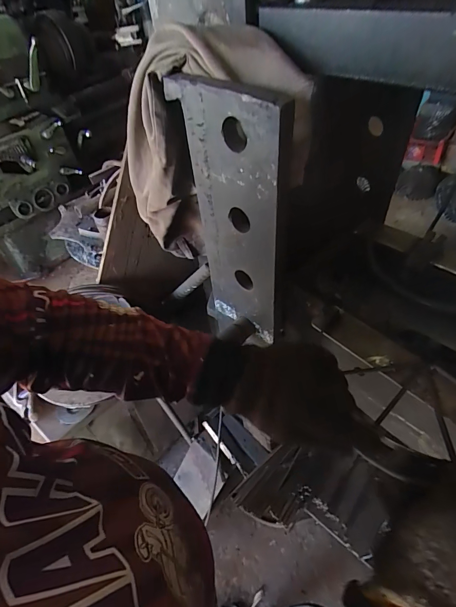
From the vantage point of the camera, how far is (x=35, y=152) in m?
1.65

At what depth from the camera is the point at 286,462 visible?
0.84 meters

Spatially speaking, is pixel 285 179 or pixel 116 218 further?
pixel 116 218

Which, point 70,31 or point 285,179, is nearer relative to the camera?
point 285,179

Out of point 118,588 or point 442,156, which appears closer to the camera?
point 118,588

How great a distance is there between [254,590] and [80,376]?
1.05 m

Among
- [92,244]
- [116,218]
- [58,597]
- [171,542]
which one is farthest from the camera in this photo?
[92,244]

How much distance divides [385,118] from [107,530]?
1.983 ft

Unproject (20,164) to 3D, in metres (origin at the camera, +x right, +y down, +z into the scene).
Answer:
(-1.001, -0.671, 1.662)

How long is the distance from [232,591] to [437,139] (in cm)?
253.7

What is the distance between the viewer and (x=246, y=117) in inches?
11.60

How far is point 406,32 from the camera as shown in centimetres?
25.6

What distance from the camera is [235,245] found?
1.383 feet

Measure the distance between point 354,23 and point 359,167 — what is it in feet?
1.05

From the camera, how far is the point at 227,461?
1.03m

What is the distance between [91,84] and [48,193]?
59.7cm

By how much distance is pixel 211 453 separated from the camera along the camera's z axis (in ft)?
3.51

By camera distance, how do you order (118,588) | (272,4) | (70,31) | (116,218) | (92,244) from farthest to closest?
(70,31), (92,244), (116,218), (272,4), (118,588)

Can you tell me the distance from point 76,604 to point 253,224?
33.2cm

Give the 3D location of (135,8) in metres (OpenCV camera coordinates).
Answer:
(-0.469, -1.494, 1.740)

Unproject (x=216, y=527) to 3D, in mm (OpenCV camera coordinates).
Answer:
(-38, 738, 1131)

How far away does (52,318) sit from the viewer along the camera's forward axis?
0.31m

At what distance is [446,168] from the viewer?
2136mm
